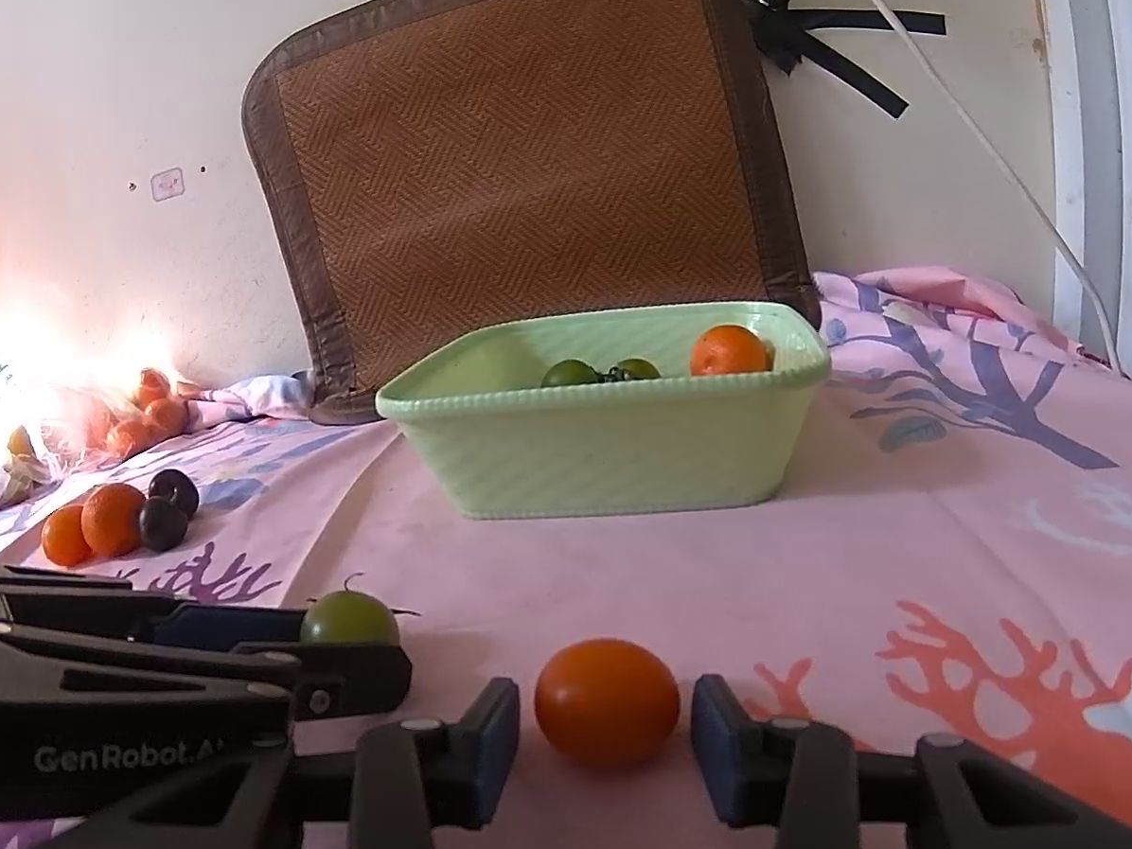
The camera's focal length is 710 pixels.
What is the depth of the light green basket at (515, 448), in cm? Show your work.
Physical span ≈ 14.4 cm
Opposite edges: (400, 426), (810, 399)
Span in the image = √((810 - 400)² + (426 - 399)²) = 411 px
Depth = focal length × physical span / span in the image = 710 × 14.4 / 411 = 24.9 cm
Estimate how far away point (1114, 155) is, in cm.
39.7
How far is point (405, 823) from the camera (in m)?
0.07
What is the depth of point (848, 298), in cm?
47.5
